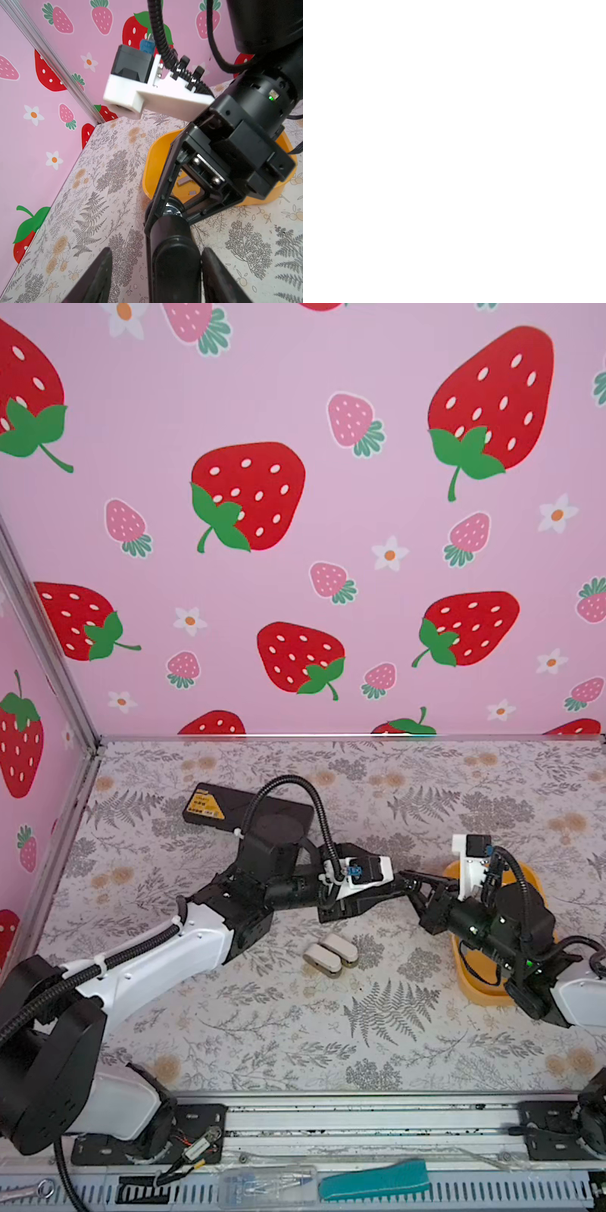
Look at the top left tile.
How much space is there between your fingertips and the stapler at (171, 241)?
roughly 14 mm

